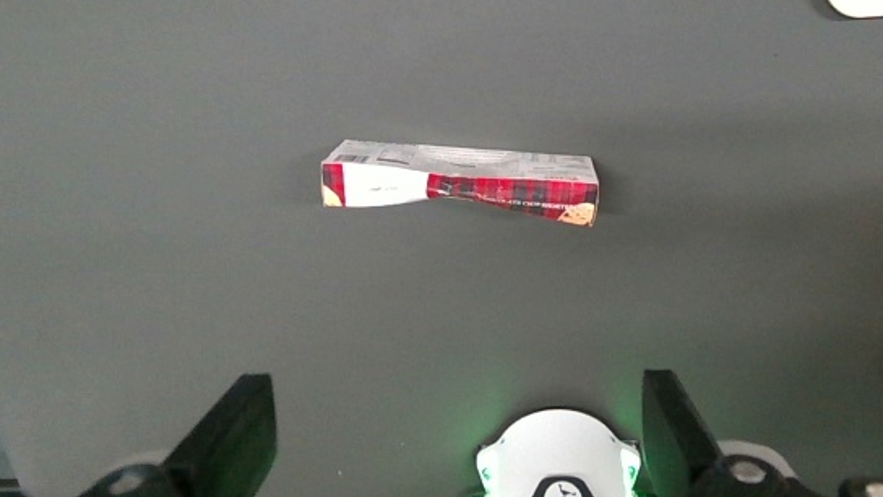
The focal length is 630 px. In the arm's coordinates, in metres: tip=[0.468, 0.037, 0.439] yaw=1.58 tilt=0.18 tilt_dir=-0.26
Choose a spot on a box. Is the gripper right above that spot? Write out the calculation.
Box: at (460, 187)
Going straight down, the gripper lands at: (505, 70)
Error right in the picture ≈ -0.037 m
Error up in the picture ≈ -0.084 m
Picture right, in the arm's axes = (cos(yaw), sin(yaw)) = (cos(1.58), sin(1.58)) = (-0.009, 1.000)
Picture up, in the arm's axes = (-sin(yaw), cos(yaw)) = (-1.000, -0.009)
Move = error right × picture right + error up × picture up = -0.037 × (-0.009, 1.000) + (-0.084) × (-1.000, -0.009) = (0.084, -0.036) m
New position = tip + move = (0.468, 0.037) + (0.084, -0.036) = (0.552, 0.001) m
Distance to move = √(0.084² + (-0.036)²) = 0.091 m
Lined up (within 0.02 m)? 0.091 ≥ 0.02, so no
